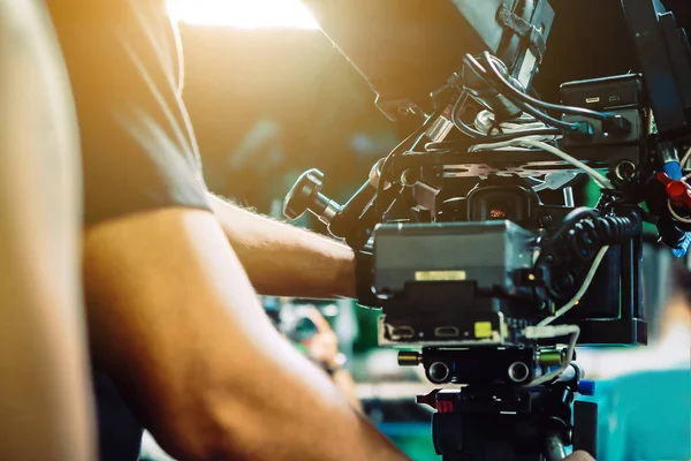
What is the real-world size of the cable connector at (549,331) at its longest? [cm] 4
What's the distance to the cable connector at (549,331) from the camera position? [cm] 98
